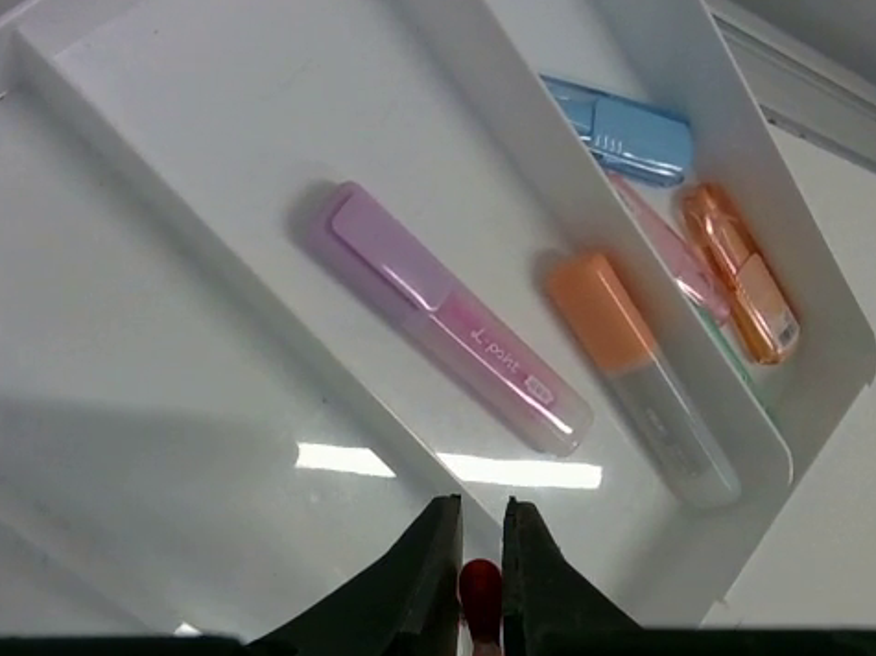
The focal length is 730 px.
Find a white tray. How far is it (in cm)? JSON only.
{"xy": [139, 351], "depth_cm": 19.4}
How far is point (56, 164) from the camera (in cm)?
18.0
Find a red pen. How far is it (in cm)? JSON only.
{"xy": [478, 586], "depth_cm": 12.7}
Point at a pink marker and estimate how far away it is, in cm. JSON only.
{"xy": [371, 251], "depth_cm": 21.3}
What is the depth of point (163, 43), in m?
0.191
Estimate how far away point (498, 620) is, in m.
0.128
